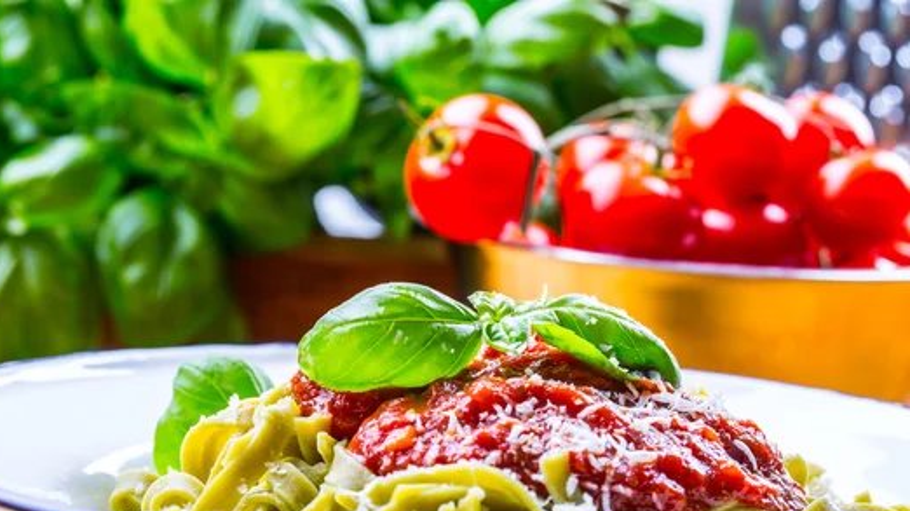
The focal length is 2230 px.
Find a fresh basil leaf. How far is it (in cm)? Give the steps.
Position in the image: (391, 339)
Opposite edges: (300, 354), (480, 327)
Span in the image = sqrt((480 - 300)^2 + (354 - 327)^2) = 182 px
True span: about 4.0 cm
Depth = focal length * true span / span in the image = 2230 * 4.0 / 182 = 49.0 cm
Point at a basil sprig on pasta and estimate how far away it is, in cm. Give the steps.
Position in the image: (461, 332)
Opposite edges: (300, 342), (652, 335)
Span in the image = sqrt((652 - 300)^2 + (342 - 335)^2) = 352 px
True span: about 7.8 cm
Depth = focal length * true span / span in the image = 2230 * 7.8 / 352 = 49.4 cm
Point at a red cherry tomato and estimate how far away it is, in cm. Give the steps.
Position in the image: (473, 166)
Opposite edges: (436, 232), (511, 102)
Span in the image = sqrt((511 - 436)^2 + (232 - 102)^2) = 150 px
True span: about 5.1 cm
Depth = focal length * true span / span in the image = 2230 * 5.1 / 150 = 75.8 cm
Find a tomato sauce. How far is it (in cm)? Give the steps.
Position in the image: (579, 419)
Opposite edges: (293, 391), (799, 485)
Span in the image = sqrt((799 - 293)^2 + (485 - 391)^2) = 515 px
True span: about 11.1 cm
Depth = focal length * true span / span in the image = 2230 * 11.1 / 515 = 48.1 cm
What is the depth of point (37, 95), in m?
0.830
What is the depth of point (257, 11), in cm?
78.5
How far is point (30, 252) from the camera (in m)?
0.804
